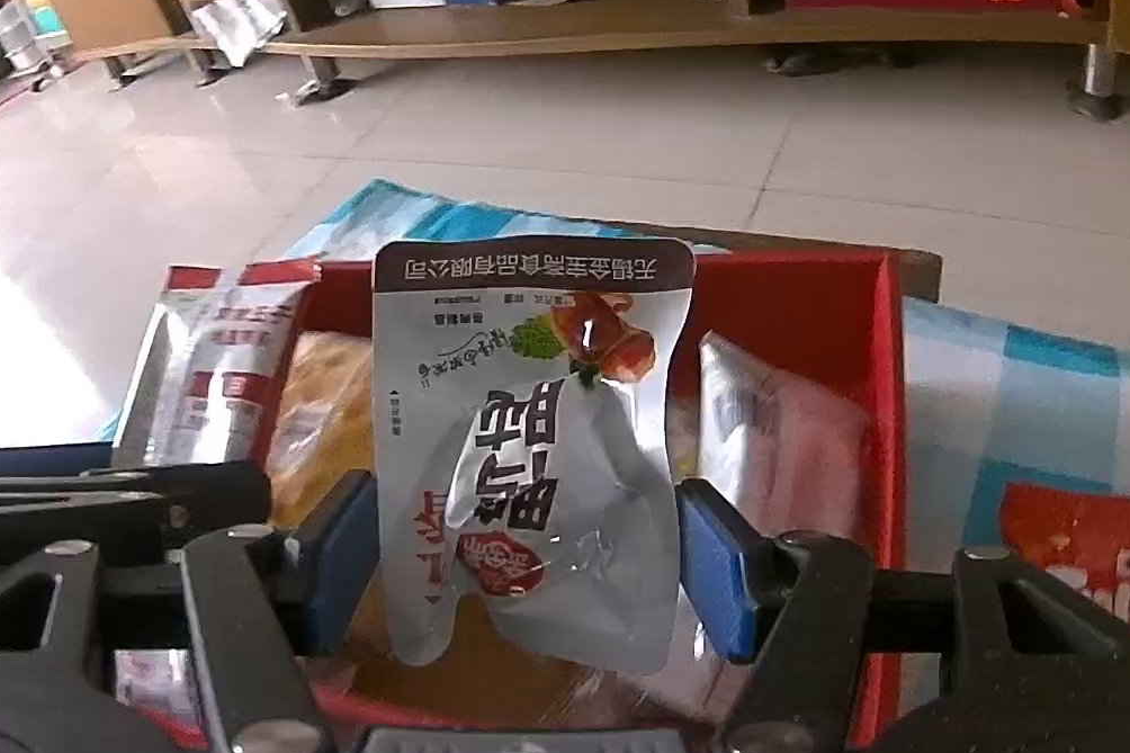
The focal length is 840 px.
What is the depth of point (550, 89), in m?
1.136
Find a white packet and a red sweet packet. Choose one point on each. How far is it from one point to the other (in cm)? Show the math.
White packet: at (523, 474), depth ≈ 14.1 cm
Red sweet packet: at (1123, 550), depth ≈ 22.2 cm
Gap across the image ≈ 21.2 cm
Depth gap = 22.2 - 14.1 = 8.1 cm
Total distance = √(gap across the image² + depth gap²) = √(21.2² + 8.1²) = 22.7 cm
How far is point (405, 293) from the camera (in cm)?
15.8
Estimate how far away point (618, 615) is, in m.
0.131
